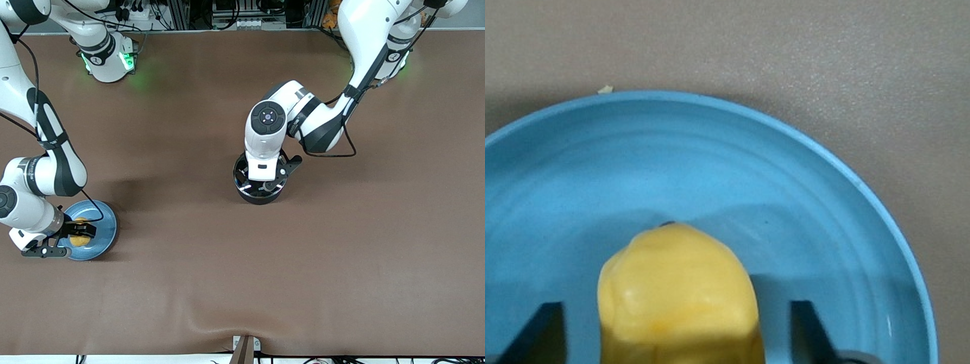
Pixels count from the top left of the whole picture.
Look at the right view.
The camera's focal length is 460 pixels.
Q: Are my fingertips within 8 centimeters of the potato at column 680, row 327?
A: Yes.
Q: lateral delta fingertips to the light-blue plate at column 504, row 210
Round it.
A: 6 centimeters to the left, more or less.
